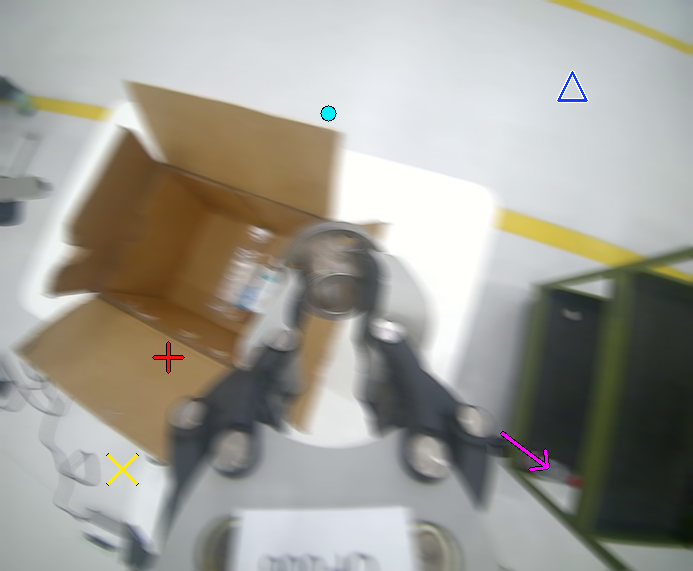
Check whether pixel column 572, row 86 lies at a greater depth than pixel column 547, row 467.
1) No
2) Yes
2) Yes
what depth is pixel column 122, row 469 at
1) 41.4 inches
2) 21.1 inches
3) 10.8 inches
1) 41.4 inches
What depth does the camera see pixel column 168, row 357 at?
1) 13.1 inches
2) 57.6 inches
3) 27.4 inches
1) 13.1 inches
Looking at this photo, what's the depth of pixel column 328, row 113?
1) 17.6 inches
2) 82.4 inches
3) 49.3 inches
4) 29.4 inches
3) 49.3 inches
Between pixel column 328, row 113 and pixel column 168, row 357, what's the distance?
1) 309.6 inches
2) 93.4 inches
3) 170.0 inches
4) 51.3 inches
4) 51.3 inches
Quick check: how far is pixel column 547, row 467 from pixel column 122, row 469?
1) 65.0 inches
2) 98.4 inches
1) 65.0 inches
